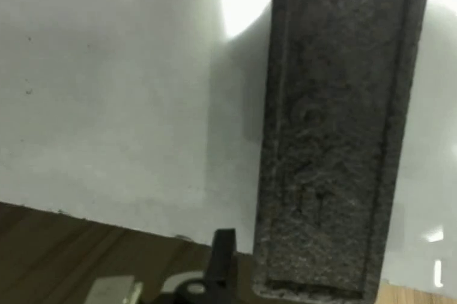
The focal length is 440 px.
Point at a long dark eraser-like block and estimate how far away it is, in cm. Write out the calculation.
Position in the image: (344, 23)
Opposite edges: (263, 130), (401, 147)
Span in pixels = √((401 - 263)² + (147 - 130)²) = 139 px
Actual span ≈ 4.9 cm
Distance from the camera = focal length × actual span / span in pixels = 440 × 4.9 / 139 = 15.5 cm
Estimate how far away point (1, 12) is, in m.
0.190
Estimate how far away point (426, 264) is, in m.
0.185
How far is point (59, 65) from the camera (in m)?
0.192
